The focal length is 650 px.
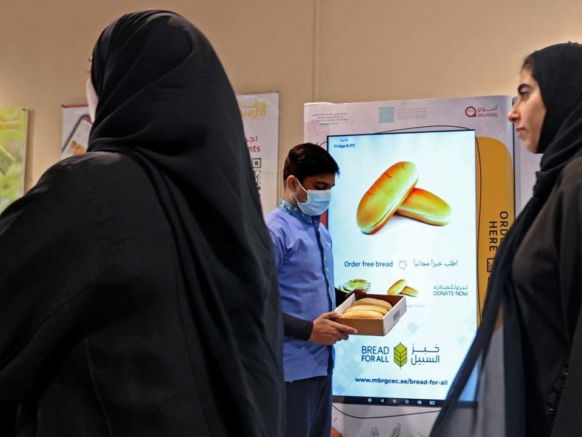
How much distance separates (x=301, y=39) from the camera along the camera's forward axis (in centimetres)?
388

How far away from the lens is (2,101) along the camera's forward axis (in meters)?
4.48

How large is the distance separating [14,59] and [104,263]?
4.11 meters

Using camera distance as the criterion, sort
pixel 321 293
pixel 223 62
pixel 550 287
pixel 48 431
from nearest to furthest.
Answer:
1. pixel 48 431
2. pixel 550 287
3. pixel 321 293
4. pixel 223 62

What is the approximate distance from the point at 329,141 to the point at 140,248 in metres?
2.77

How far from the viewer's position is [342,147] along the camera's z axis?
140 inches

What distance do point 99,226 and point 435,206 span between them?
2.73 m

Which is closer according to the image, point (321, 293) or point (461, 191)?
point (321, 293)

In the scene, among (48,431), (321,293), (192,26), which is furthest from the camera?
(321,293)

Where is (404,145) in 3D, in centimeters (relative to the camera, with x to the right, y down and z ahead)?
(61, -39, 348)

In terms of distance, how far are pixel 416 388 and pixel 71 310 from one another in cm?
272

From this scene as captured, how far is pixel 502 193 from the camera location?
3.31m

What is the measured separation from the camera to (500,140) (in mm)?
3339

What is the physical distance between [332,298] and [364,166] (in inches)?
38.8

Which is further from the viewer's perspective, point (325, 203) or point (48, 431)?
point (325, 203)

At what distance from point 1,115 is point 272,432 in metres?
4.01

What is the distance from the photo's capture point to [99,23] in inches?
169

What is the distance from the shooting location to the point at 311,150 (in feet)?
9.18

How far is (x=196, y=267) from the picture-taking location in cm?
93

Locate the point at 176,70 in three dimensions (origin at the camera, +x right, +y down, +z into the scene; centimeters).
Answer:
(-17, -22, 97)

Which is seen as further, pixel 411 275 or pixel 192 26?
pixel 411 275

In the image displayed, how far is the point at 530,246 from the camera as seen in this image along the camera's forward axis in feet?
4.68

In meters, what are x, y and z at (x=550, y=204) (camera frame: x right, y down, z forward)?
(0.57, -0.03, 1.40)
